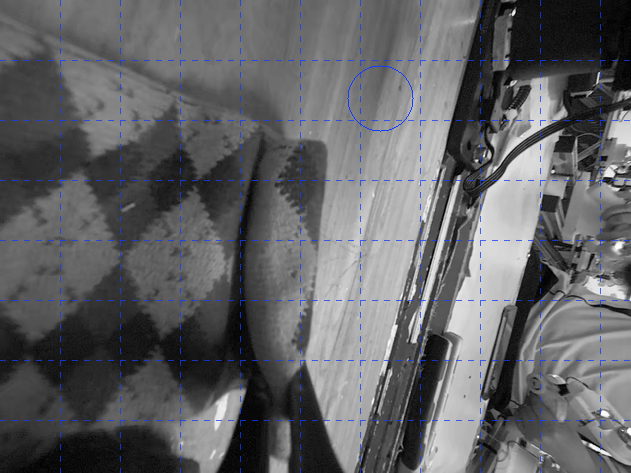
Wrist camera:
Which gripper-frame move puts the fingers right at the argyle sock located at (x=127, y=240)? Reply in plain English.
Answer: In the tool frame, the argyle sock located at (x=127, y=240) is offset from the fingertips by 0.037 m to the left, 0.049 m up and 0.001 m forward.
